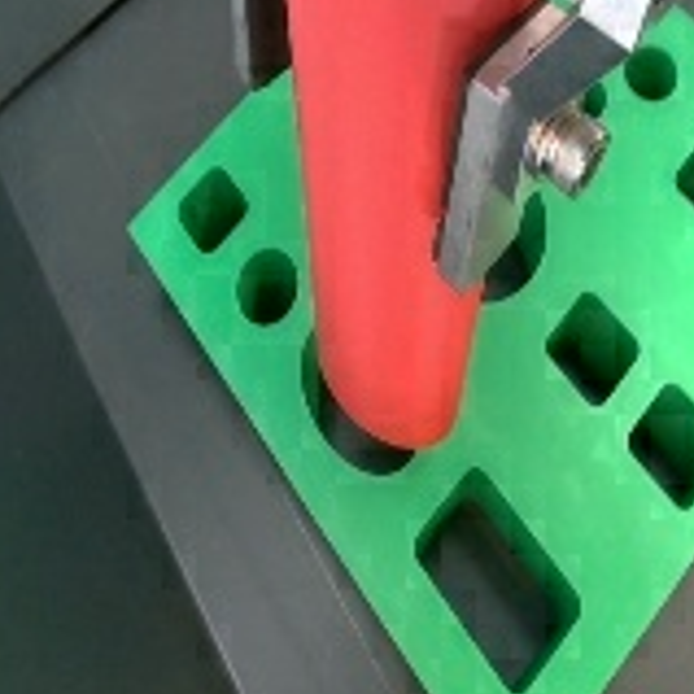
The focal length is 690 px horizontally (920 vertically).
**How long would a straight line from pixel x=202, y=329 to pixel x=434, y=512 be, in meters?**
About 0.109m apart.

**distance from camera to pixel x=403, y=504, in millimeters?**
258mm from the camera.

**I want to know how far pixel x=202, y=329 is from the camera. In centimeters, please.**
Estimated at 28.5cm.

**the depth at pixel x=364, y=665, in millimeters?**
Maybe 292mm.

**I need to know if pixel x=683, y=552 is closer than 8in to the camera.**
no

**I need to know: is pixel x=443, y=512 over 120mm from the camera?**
yes

